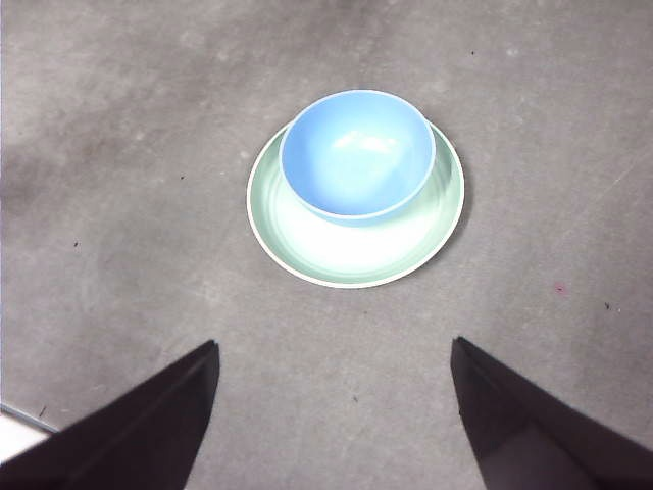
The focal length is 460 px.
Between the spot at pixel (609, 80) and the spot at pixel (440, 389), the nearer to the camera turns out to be the spot at pixel (440, 389).
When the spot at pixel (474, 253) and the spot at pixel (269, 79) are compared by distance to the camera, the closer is the spot at pixel (474, 253).
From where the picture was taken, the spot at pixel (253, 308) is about 16.3 inches away.
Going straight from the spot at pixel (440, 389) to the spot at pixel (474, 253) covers 4.9 inches.
